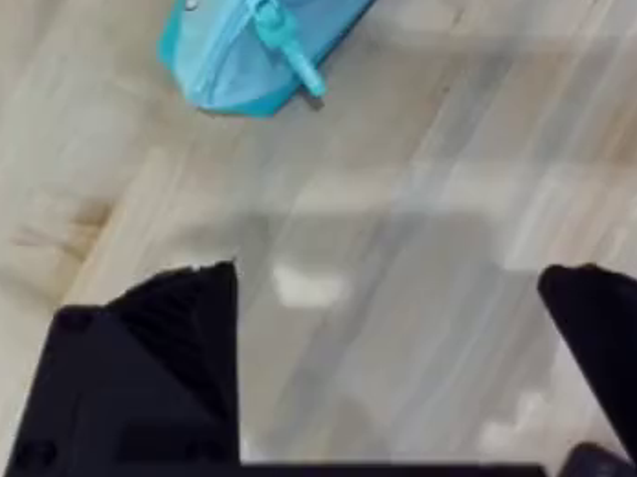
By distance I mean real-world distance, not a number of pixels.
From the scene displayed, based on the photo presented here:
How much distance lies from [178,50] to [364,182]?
0.13 metres

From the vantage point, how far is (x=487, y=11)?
39.7 cm

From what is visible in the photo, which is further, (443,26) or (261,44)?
(443,26)

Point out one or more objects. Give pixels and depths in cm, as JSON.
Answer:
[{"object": "bag", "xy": [278, 6], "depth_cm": 29.8}]

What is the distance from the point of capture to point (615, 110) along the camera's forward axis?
1.297 feet

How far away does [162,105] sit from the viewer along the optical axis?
0.39m

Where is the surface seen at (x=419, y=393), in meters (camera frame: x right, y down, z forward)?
(0.055, 0.087, 0.384)

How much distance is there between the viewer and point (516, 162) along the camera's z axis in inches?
15.45

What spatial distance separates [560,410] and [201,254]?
0.22 m

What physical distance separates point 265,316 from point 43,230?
5.63 inches

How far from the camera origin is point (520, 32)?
1.301 ft

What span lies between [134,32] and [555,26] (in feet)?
0.80

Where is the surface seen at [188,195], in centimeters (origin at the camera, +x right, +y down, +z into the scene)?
(-7.7, -2.5, 38.7)

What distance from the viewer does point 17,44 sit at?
0.39 meters

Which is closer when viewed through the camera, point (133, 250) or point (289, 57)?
point (289, 57)

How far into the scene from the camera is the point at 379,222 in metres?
0.39

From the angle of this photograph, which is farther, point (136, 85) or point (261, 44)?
point (136, 85)

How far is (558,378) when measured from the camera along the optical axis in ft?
1.27
